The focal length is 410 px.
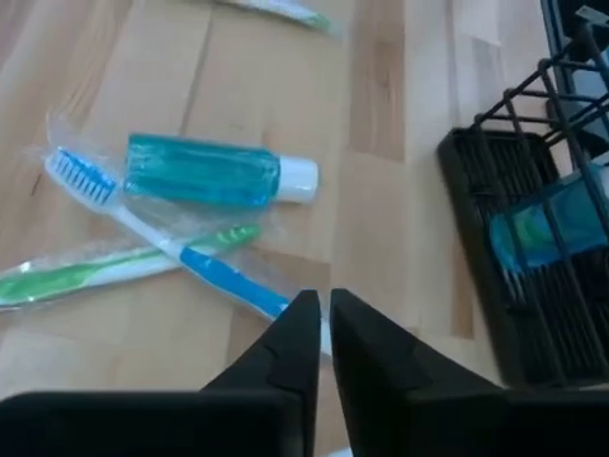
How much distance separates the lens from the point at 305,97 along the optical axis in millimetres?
249

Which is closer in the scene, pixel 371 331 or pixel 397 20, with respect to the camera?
pixel 371 331

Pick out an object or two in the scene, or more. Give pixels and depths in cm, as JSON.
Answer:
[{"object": "blue brush", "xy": [174, 248], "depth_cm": 17.7}, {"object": "blue bottle", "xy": [553, 229], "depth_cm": 19.6}, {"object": "green brush", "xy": [72, 274], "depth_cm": 16.3}, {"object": "black holder", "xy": [542, 292], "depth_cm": 22.6}, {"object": "teal tube", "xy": [215, 177], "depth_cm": 18.9}]

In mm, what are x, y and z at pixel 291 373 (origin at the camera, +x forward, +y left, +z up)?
(62, 2, -22)

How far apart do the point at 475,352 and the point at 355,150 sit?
0.432 feet

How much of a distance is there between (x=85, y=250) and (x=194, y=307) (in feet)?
0.18

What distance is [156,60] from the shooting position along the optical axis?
224 millimetres

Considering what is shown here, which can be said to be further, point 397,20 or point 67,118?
point 397,20

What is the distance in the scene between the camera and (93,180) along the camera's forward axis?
158mm

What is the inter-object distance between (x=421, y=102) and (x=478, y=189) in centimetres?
7.4

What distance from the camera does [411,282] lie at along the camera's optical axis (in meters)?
0.23

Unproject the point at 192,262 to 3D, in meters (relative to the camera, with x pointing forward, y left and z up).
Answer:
(0.176, 0.049, -0.015)

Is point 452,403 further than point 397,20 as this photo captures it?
No

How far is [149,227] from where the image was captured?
17.6cm

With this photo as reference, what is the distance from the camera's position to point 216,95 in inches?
9.01

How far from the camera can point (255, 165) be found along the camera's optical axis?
0.20m

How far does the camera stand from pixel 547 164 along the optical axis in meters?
0.28

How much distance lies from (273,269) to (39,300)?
0.10m
